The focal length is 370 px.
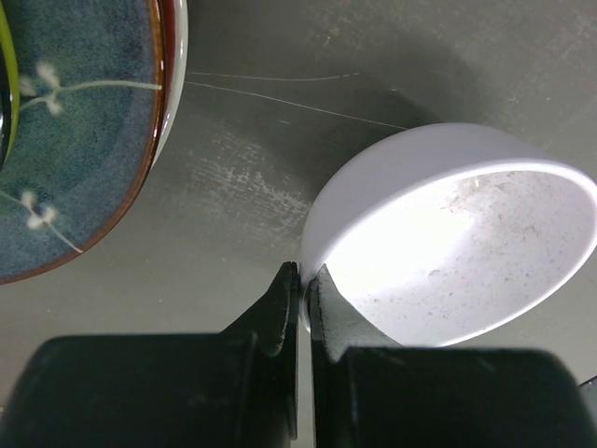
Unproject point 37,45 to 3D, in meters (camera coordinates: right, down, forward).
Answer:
(-0.078, -0.053, 0.106)

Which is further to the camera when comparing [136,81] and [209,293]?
[209,293]

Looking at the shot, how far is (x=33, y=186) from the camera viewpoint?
13.3 centimetres

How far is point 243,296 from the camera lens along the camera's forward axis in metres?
0.219

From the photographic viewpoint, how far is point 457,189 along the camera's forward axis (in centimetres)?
16.0

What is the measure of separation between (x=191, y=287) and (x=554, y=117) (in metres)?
0.203

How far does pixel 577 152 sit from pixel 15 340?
0.337 m

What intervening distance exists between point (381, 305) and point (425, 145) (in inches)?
3.60

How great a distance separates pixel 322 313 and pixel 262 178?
0.302 feet

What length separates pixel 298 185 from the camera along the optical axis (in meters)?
0.174

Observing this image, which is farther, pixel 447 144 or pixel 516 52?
pixel 516 52

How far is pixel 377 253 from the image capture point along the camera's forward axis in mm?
175

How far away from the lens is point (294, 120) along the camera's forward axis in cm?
15.4

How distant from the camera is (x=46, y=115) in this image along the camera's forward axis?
0.393 ft

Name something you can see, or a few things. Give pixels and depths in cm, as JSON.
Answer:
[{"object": "nearby dark teal speckled plate", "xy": [84, 120], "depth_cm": 11.8}, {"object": "dark grey table", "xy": [252, 187], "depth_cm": 17.2}]

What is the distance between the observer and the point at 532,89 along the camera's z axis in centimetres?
15.3

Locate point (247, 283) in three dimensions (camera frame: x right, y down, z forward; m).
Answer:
(-0.032, 0.034, 0.213)

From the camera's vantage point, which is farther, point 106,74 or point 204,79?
point 204,79
